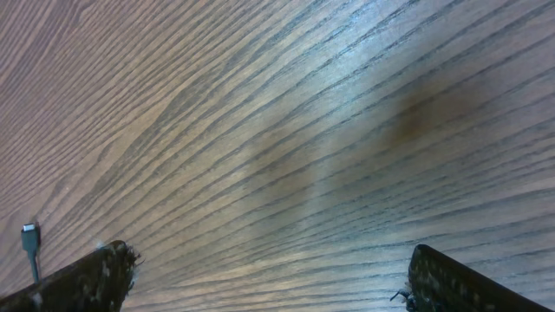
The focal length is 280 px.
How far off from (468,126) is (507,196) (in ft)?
0.120

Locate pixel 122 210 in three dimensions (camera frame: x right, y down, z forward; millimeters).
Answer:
(-120, 44, 221)

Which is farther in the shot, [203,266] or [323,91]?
[203,266]

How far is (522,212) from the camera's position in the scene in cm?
12.4

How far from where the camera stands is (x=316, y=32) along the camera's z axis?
13.6cm

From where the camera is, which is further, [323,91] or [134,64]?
[134,64]

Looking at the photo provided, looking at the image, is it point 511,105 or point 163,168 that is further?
point 163,168

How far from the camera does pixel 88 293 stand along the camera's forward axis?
71mm

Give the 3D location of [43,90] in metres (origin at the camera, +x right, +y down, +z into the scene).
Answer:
(-0.183, -0.051, 0.220)

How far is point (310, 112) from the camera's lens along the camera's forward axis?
14.7 cm

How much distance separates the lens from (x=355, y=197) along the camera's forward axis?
0.150 metres

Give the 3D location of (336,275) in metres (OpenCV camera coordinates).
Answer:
(0.037, 0.071, 0.166)

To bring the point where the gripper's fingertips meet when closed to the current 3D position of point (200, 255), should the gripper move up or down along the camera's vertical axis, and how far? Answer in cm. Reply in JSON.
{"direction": "down", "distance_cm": 3.7}

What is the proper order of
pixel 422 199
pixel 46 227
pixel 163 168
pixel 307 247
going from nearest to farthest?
pixel 422 199, pixel 307 247, pixel 163 168, pixel 46 227

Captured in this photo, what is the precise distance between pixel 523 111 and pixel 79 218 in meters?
0.312

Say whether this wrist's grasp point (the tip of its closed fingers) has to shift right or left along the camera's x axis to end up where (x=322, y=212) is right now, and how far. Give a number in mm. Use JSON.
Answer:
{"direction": "right", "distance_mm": 27}

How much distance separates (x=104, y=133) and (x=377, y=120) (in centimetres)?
18.9

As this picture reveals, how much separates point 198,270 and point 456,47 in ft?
0.680

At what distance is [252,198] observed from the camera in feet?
0.570

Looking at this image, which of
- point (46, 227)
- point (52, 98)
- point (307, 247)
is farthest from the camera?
point (46, 227)

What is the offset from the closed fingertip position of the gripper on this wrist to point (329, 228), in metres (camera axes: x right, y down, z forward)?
(0.031, 0.007, 0.065)

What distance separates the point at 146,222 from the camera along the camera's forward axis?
0.214 metres

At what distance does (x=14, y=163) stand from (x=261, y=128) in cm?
25.7

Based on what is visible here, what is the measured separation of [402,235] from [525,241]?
0.167 ft

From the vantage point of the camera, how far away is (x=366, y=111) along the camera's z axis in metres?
0.137

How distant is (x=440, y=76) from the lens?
12.2cm

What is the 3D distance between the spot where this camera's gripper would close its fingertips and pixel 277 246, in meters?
0.084
